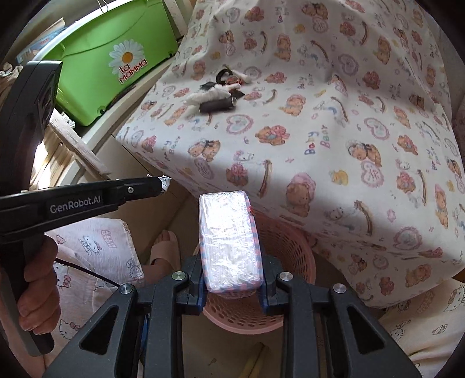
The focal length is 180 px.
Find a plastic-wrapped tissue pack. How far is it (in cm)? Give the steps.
Location: (230, 247)
Edges: (200, 249), (258, 240)
Span in pixels = sqrt((258 - 200)^2 + (249 - 240)^2) = 59 px
Physical span ≈ 2.9 cm
Distance = focal length * physical span / span in pixels = 180 * 2.9 / 59 = 8.8 cm
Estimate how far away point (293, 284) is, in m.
0.070
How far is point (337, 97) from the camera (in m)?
0.160
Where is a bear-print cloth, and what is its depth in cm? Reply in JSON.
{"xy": [338, 141], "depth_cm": 14.2}
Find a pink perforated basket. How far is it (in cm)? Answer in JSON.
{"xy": [241, 315], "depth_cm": 33.5}
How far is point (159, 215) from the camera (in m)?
0.593
